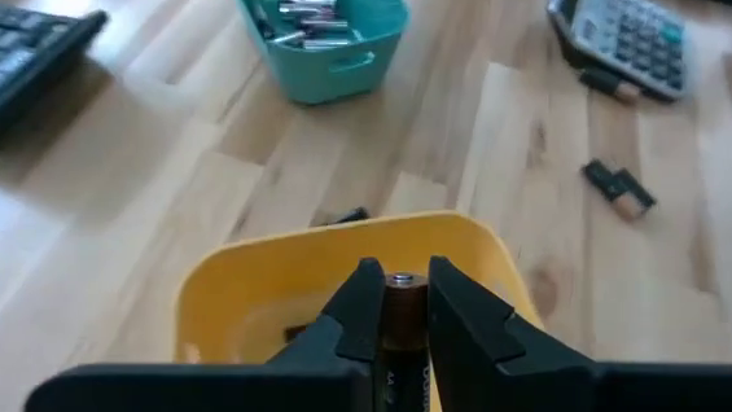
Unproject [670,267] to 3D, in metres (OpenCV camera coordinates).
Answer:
(0.203, 0.041, 0.275)

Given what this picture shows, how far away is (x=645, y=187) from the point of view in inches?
12.14

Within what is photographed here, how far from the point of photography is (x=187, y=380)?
3.4cm

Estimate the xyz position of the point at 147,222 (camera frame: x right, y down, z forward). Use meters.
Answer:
(-0.134, 0.010, 0.257)

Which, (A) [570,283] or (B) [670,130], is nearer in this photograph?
(A) [570,283]

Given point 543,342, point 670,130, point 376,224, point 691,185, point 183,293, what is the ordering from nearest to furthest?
1. point 543,342
2. point 183,293
3. point 376,224
4. point 691,185
5. point 670,130

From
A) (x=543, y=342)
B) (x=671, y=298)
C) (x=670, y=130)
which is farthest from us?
(x=670, y=130)

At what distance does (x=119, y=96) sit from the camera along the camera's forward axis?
30.5cm

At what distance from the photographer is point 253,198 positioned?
27.2cm

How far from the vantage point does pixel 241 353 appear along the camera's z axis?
0.724ft

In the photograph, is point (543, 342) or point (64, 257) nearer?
point (543, 342)

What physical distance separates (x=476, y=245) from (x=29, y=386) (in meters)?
0.23

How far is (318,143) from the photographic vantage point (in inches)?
11.82

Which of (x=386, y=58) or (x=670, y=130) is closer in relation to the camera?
(x=386, y=58)

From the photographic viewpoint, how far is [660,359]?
242 mm

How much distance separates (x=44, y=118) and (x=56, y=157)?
0.04m

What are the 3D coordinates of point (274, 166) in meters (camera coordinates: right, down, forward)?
(-0.063, -0.027, 0.287)

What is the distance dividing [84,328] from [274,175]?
0.14m

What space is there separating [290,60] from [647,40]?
31.8 centimetres

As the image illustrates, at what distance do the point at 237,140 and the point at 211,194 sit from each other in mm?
47

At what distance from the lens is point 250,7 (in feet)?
1.15

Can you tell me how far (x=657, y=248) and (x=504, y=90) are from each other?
0.17 m

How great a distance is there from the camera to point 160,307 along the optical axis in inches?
9.09
